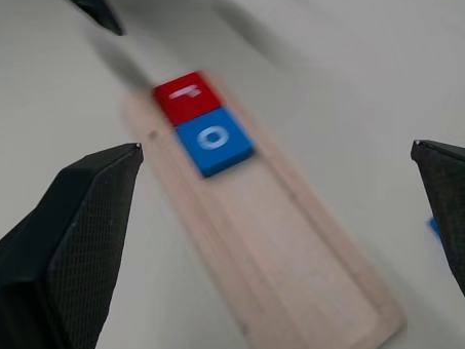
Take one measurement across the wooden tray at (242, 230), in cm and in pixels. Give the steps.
Physical size ≈ 6.3 cm
Edges: (202, 256), (311, 188)
Size in pixels = √((311 - 202)² + (256 - 188)²) = 128 px
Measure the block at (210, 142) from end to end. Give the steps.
Physical size ≈ 3.2 cm
Edges: (188, 154), (242, 127)
Size in pixels = √((242 - 188)² + (154 - 127)²) = 60 px
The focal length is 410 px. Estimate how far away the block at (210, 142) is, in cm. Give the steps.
Depth = focal length × physical size / size in pixels = 410 × 3.2 / 60 = 21.9 cm
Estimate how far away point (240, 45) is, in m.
0.276
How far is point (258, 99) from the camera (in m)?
0.243
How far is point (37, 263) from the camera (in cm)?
5.7
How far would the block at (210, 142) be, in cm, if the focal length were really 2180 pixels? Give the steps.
Depth = focal length × physical size / size in pixels = 2180 × 3.2 / 60 = 116.3 cm
